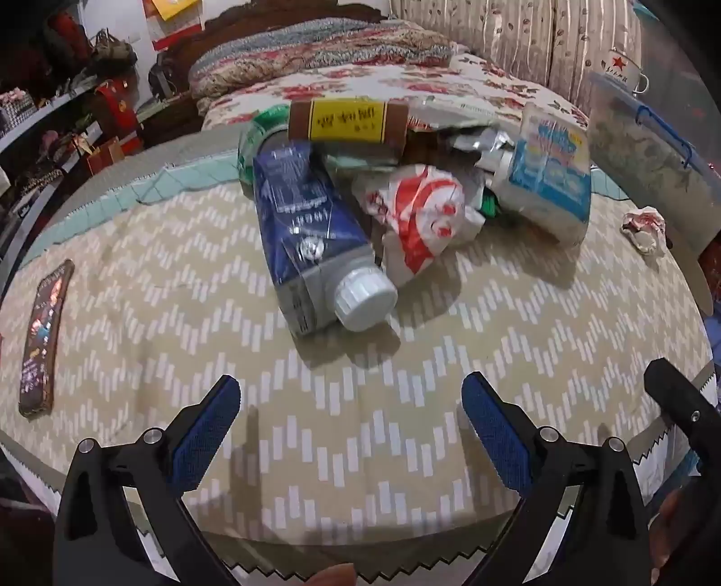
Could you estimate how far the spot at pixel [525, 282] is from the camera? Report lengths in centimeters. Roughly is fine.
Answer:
15 centimeters.
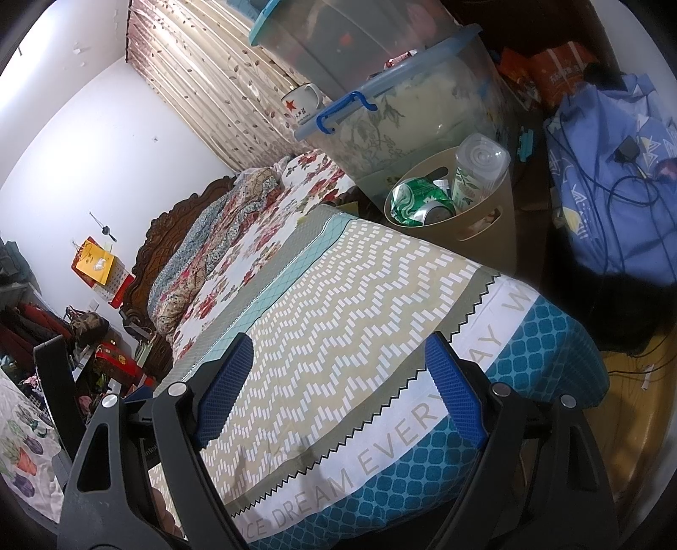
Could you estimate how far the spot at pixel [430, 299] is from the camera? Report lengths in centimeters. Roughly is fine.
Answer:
23 centimeters.
